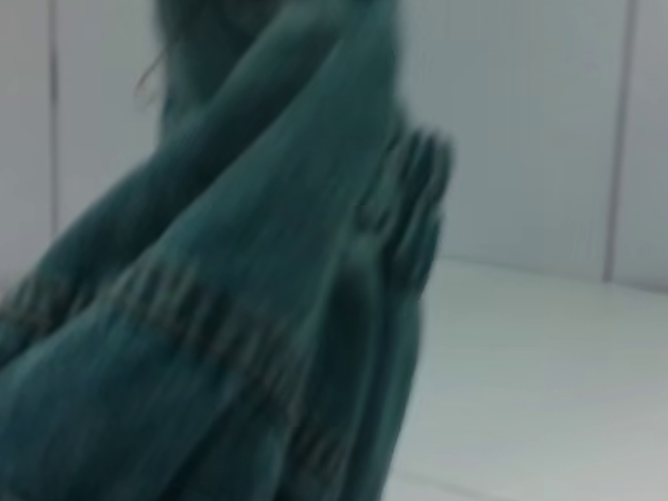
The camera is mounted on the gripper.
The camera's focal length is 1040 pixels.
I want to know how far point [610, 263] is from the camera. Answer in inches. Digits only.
41.5

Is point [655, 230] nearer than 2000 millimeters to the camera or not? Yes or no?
Yes.

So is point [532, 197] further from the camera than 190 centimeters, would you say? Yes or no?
No.

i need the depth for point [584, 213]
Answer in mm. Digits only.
1062

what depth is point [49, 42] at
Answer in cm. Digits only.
95.8

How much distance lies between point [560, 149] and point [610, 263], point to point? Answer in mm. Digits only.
126

